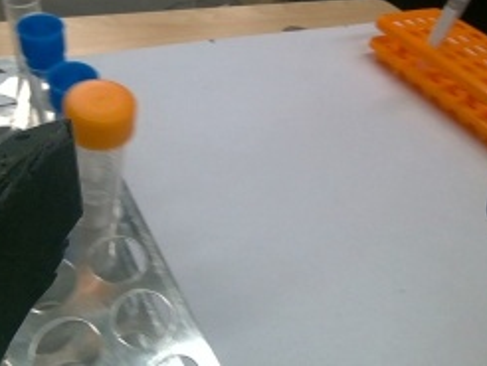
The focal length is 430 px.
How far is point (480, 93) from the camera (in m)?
0.387
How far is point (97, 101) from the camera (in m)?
0.125
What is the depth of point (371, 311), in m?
0.242
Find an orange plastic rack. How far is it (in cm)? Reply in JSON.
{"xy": [482, 84], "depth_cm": 39.1}
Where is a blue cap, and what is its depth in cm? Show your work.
Position in the image: (40, 28)
Opposite edges: (23, 47), (64, 35)
Size in the image = sqrt((64 - 23)**2 + (47 - 35)**2) = 43 px
Actual size ~ 1.5 cm
Depth = focal length * actual size / size in the image = 430 * 1.5 / 43 = 15.0 cm
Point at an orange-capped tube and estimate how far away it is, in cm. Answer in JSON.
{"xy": [101, 103], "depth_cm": 12.5}
